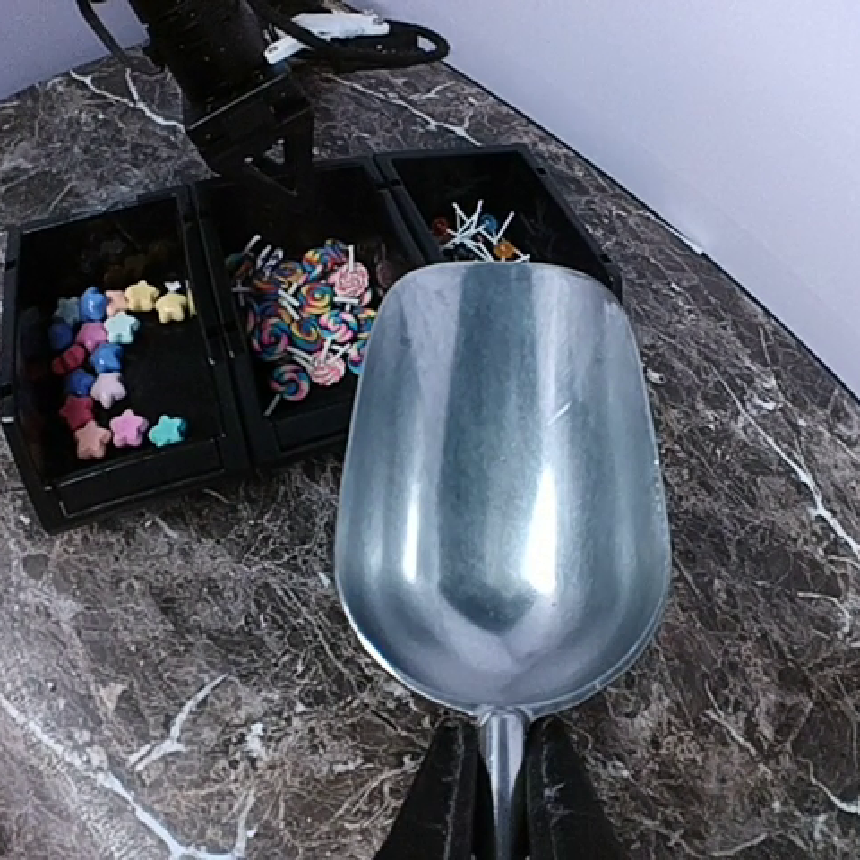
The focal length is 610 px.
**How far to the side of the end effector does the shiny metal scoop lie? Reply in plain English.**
Around 0.1 cm to the right.

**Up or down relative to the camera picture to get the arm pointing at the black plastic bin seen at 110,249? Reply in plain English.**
In the picture, up.

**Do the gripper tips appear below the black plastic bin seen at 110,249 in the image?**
Yes.

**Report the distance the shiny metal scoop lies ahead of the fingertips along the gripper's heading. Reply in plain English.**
Something like 3.7 cm.

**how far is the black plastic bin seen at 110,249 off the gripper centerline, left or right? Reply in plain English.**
Roughly 24.6 cm to the left.

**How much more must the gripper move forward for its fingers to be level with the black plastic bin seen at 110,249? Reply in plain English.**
Roughly 27.9 cm ahead of the tips.

